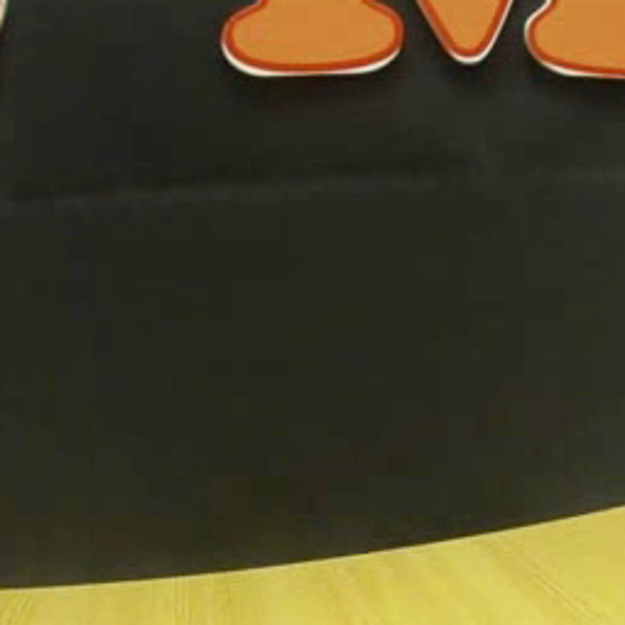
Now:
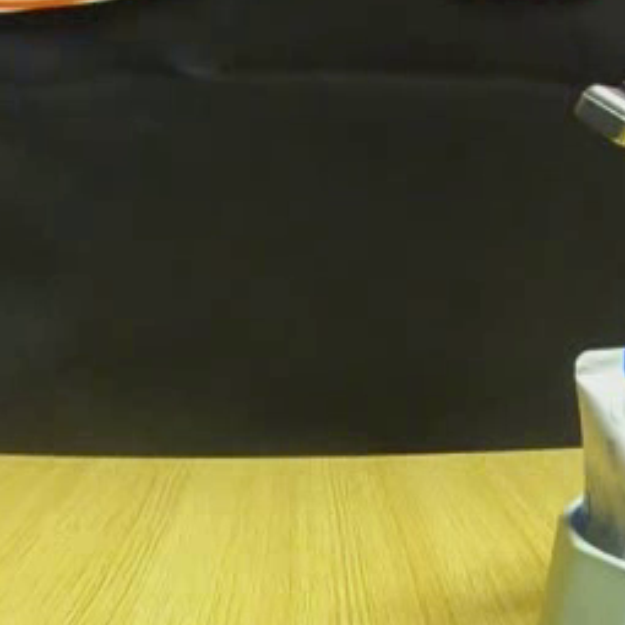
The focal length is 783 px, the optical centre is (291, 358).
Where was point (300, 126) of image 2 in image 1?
[99, 242]
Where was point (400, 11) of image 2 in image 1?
[191, 115]
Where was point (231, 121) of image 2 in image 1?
[29, 244]
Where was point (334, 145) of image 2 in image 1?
[136, 259]
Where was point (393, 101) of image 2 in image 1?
[191, 207]
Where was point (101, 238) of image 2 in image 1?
out of view
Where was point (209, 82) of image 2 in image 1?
[3, 205]
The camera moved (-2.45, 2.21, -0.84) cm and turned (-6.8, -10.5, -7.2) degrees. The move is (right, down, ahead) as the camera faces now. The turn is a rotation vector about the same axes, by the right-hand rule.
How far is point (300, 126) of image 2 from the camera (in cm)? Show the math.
In image 1: (99, 242)
Lens distortion: too large to triangulate
Depth ≈ 50.5 cm
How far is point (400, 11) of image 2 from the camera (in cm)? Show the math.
In image 1: (191, 115)
Lens distortion: too large to triangulate
Depth ≈ 47.4 cm
